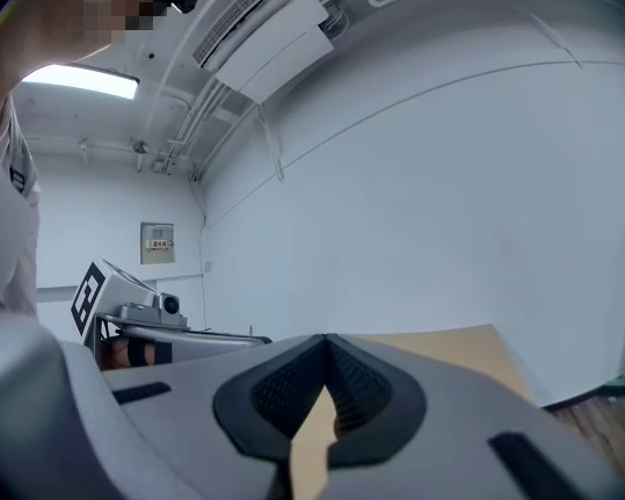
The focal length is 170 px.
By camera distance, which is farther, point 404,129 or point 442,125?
point 404,129

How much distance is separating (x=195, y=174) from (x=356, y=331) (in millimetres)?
2585

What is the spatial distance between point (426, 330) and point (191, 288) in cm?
225.5

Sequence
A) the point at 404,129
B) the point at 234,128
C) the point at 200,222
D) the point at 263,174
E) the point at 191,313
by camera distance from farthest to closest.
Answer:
the point at 200,222 → the point at 191,313 → the point at 234,128 → the point at 263,174 → the point at 404,129

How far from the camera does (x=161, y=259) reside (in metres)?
1.641

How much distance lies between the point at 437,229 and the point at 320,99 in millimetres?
1161

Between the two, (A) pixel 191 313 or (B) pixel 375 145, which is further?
(A) pixel 191 313

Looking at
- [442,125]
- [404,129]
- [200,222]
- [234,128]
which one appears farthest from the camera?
[200,222]

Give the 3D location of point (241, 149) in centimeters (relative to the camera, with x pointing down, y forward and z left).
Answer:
(-101.1, 156.9, 71.5)

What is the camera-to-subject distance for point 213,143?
1.734 meters

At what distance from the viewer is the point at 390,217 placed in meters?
0.802

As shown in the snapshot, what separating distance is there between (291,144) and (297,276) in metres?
0.950

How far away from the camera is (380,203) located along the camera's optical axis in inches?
32.54

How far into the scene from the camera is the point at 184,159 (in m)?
1.743

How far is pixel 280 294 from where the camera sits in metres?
1.225

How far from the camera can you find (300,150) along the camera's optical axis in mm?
1123

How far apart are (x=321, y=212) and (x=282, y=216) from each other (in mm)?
327

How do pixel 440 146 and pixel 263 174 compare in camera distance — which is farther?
pixel 263 174

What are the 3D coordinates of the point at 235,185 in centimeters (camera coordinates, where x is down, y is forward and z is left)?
(-63.6, 160.0, 75.2)

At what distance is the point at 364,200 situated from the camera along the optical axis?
876 mm

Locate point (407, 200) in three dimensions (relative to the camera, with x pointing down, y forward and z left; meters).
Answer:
(-0.240, 0.754, -0.451)

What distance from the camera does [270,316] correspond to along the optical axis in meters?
1.287

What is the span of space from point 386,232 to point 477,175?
19.97 inches
